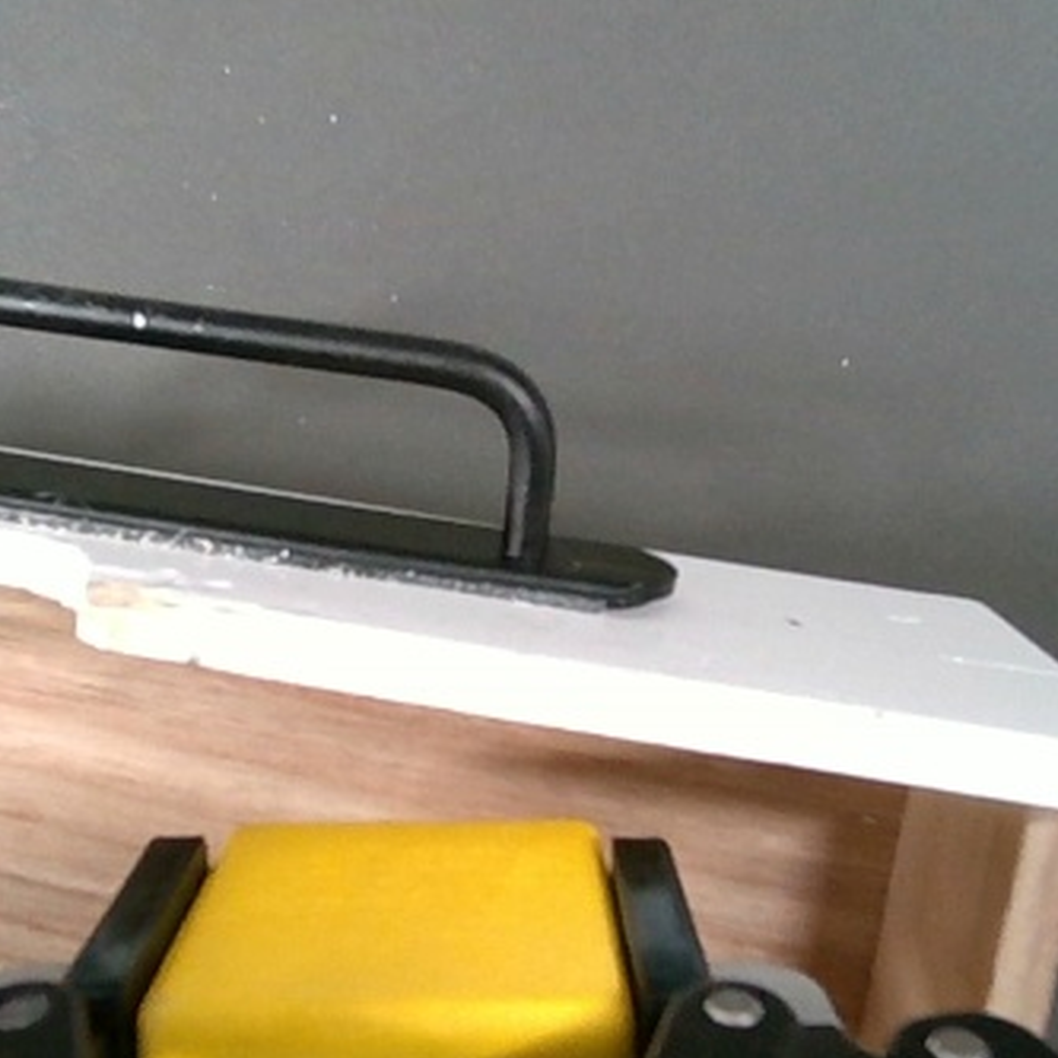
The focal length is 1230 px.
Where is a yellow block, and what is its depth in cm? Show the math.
Pixel: (386, 1027)
Edges: (141, 1032), (630, 1032)
Span in pixels = 630 - 141 = 489 px
Real span ≈ 4.7 cm
Depth = focal length · real span / span in pixels = 1230 · 4.7 / 489 = 11.8 cm
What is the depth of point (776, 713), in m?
0.154
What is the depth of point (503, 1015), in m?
0.120
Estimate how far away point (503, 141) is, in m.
0.326
